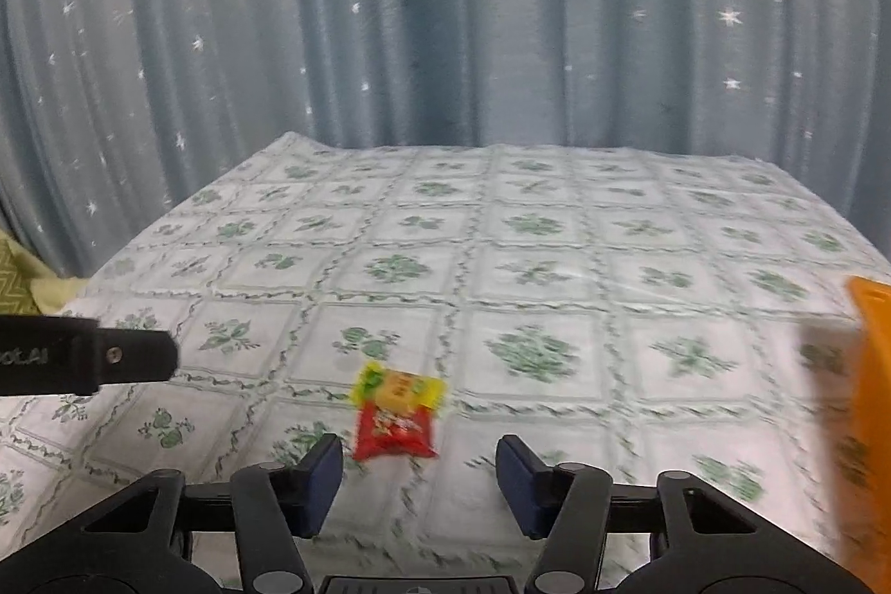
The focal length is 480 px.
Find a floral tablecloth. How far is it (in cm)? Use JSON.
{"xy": [535, 284], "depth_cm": 32.9}
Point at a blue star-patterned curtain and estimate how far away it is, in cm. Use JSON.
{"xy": [419, 26], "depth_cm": 62.7}
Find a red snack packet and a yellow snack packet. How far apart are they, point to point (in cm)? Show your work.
Red snack packet: at (395, 432), depth ≈ 22.6 cm
Yellow snack packet: at (398, 390), depth ≈ 24.8 cm
Difference in the image plane ≈ 1.7 cm
Depth difference = 24.8 - 22.6 = 2.2 cm
Total distance = sqrt(difference in the image plane^2 + depth difference^2) = sqrt(1.7^2 + 2.2^2) = 2.8 cm
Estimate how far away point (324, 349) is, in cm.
29.7
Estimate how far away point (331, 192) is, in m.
0.519
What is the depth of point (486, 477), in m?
0.211
